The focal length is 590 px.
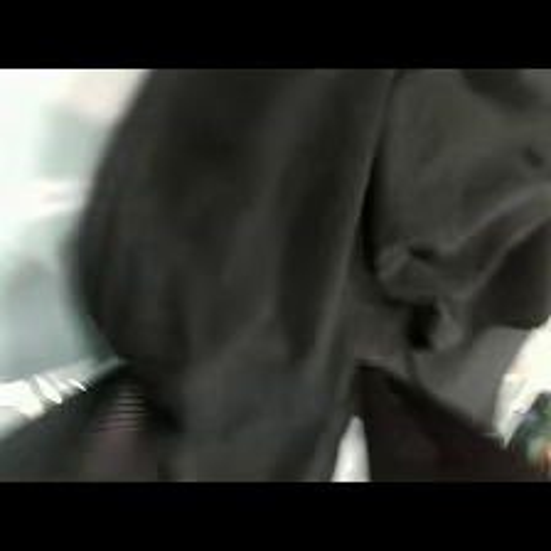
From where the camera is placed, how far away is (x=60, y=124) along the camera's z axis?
0.395 feet

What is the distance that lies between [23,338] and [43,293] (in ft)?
0.041

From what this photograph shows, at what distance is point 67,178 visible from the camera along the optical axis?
0.421ft

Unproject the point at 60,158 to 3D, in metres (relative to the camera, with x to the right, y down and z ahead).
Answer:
(-0.041, -0.027, 0.125)

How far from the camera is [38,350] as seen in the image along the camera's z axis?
147 millimetres

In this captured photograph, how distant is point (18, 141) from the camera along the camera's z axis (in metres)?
0.116

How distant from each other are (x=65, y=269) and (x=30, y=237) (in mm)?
13

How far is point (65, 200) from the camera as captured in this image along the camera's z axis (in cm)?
13.1

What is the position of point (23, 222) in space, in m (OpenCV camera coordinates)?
(-0.050, -0.013, 0.127)

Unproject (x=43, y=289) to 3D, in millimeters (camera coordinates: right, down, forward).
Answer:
(-50, 1, 139)

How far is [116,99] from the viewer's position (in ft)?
0.415

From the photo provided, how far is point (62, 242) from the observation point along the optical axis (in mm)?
136

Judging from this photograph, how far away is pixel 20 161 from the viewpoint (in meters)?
0.119

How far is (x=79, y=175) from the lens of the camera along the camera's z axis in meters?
0.130
